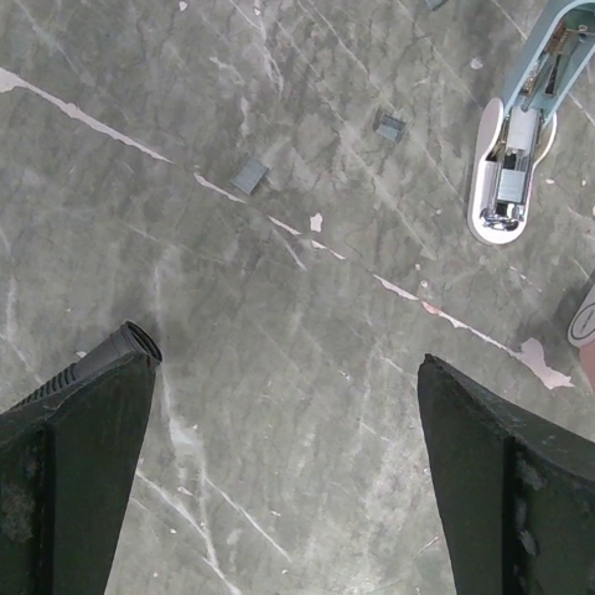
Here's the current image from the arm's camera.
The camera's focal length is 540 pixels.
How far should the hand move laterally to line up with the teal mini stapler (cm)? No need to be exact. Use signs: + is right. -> 10
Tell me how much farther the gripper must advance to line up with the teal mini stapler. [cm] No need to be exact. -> 14
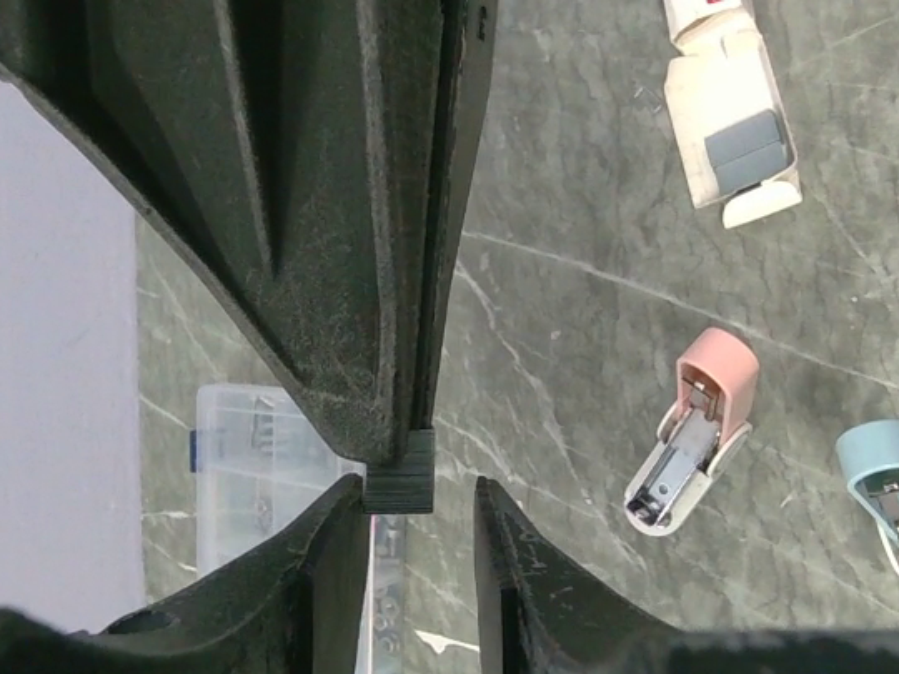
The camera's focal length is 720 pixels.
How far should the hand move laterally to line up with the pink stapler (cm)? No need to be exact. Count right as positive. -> 10
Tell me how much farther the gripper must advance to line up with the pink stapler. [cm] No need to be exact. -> 9
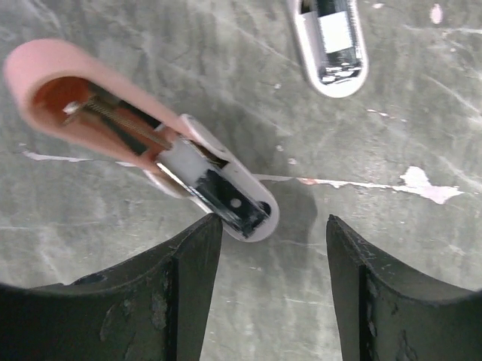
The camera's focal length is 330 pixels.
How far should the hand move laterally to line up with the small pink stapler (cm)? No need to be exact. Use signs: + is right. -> -5
